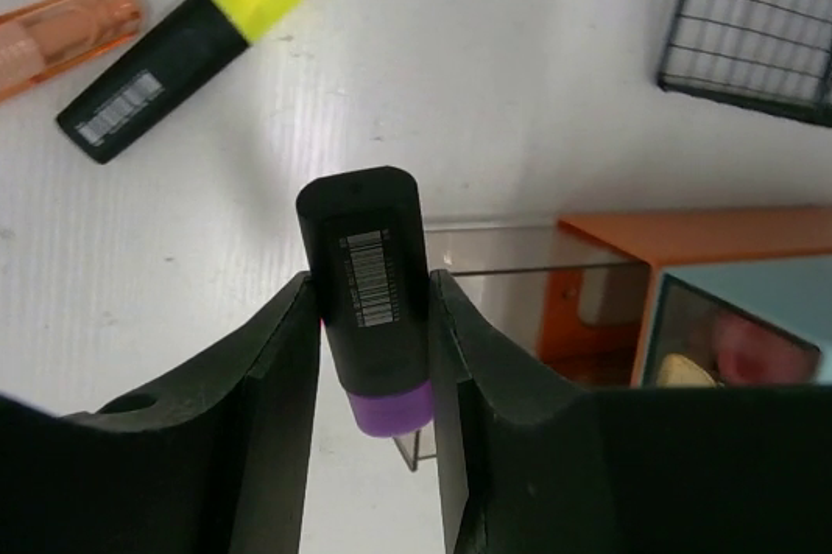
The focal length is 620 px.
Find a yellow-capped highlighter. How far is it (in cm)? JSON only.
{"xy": [215, 24], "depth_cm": 22.3}
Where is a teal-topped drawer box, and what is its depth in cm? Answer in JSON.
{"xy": [801, 319], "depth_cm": 20.2}
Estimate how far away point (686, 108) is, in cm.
32.6
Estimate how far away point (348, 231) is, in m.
0.128
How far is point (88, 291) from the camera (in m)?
0.247
